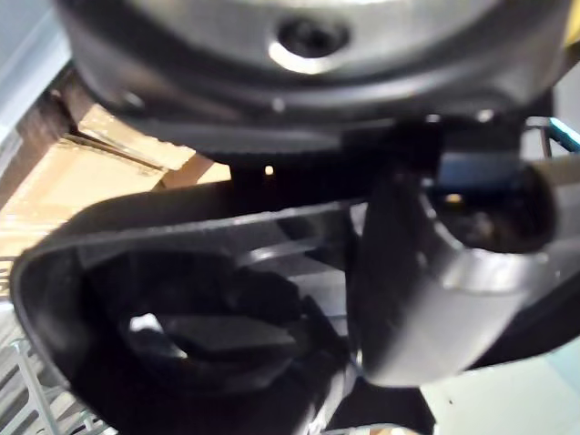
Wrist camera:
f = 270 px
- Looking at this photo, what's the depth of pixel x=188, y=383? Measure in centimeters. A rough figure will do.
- Its depth is about 13 cm.
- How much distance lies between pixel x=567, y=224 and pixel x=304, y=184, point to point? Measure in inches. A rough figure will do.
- Close to 2 in.
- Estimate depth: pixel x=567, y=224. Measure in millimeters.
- About 43 mm.
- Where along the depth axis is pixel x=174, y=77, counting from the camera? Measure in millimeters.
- Estimated at 45 mm.
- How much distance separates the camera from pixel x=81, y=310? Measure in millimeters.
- It's roughly 104 mm from the lens.
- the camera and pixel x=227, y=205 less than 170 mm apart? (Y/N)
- Y
